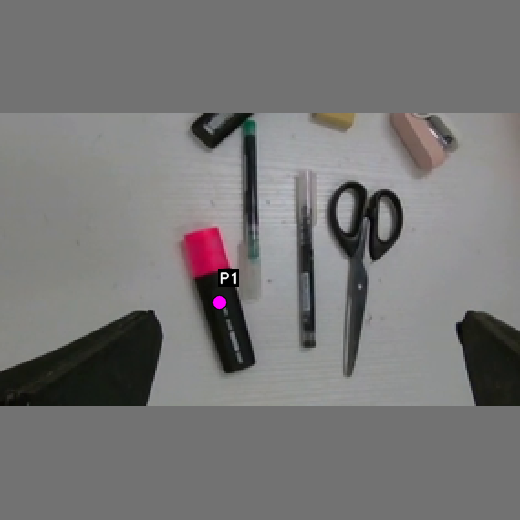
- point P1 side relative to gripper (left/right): left
